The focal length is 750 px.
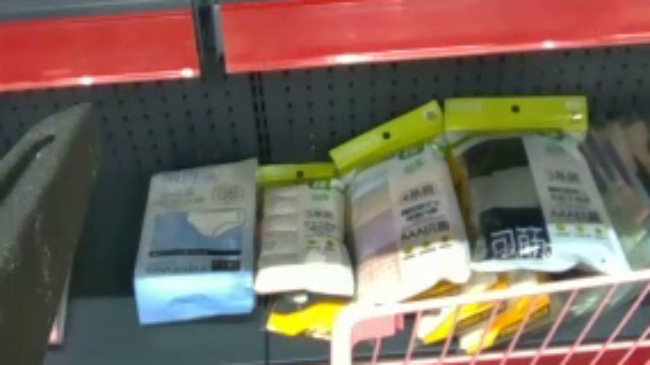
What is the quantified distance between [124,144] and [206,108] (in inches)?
4.50

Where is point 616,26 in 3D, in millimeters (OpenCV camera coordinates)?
(170, -91, 437)

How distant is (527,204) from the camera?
2.446 feet

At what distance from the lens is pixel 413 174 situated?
811mm

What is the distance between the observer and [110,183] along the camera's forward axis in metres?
0.904

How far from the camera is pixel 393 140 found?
851 mm

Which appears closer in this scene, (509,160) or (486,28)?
(486,28)

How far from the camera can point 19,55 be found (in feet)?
1.402

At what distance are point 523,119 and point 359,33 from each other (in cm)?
44.3

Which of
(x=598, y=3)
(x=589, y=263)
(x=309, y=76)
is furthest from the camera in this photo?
(x=309, y=76)

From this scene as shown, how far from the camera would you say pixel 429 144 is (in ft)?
2.710

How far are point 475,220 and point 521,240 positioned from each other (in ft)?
0.187

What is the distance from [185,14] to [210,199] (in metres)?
0.424

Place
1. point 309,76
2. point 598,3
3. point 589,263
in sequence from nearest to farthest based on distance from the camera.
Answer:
point 598,3 < point 589,263 < point 309,76

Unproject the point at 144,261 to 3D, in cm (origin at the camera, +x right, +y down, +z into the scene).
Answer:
(-18.0, 7.9, 77.2)

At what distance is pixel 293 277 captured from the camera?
76.4 cm

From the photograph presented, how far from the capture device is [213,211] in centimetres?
81.8

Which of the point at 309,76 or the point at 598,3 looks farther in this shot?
the point at 309,76

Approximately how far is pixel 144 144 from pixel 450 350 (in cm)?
42.1

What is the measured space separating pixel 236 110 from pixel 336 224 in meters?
0.176

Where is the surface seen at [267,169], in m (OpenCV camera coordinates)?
(-0.065, -0.016, 0.895)

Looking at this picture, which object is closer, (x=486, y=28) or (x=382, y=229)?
(x=486, y=28)

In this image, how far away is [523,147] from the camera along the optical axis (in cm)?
79.6
